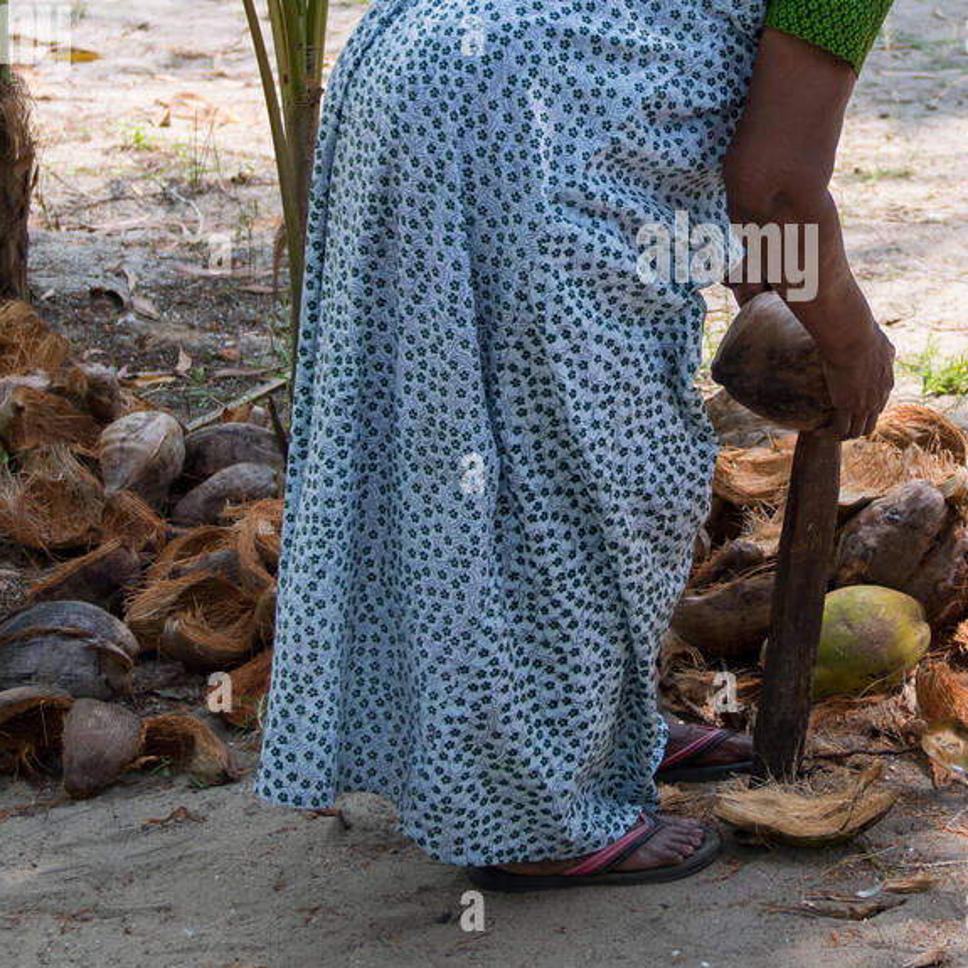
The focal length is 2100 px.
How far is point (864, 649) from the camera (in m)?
2.906
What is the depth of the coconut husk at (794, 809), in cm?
259.8
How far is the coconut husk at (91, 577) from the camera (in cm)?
318.6
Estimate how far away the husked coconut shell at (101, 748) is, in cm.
281.8
